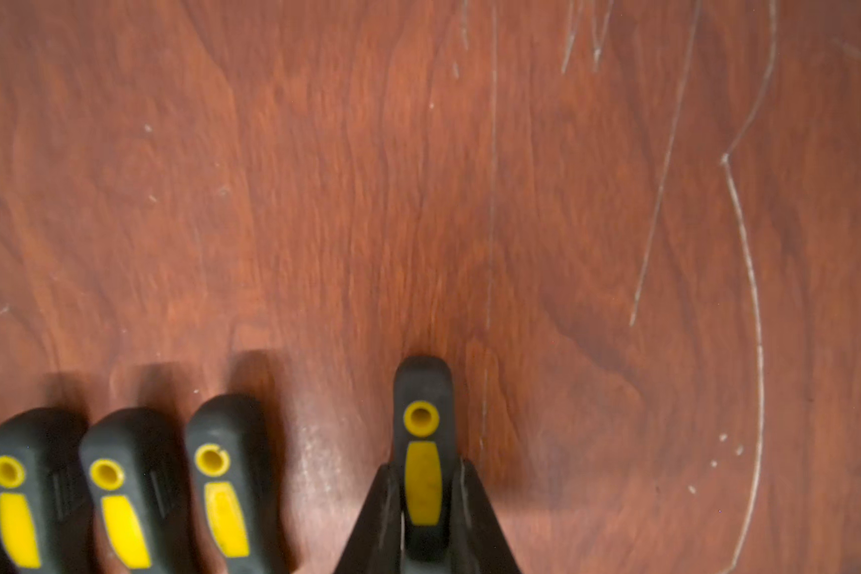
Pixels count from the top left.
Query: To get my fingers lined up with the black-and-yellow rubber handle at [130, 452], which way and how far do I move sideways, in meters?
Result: Just about 0.074 m left.
